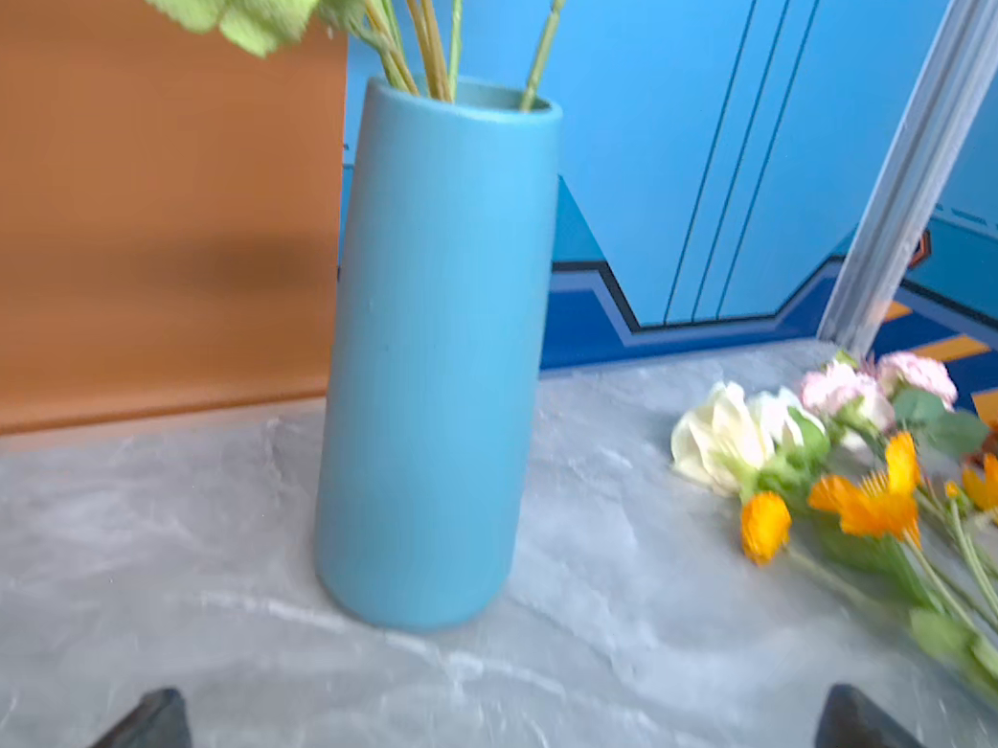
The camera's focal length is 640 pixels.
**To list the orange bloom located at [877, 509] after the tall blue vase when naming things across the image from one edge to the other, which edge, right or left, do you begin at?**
left

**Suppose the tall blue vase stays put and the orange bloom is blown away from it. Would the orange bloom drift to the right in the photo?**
yes

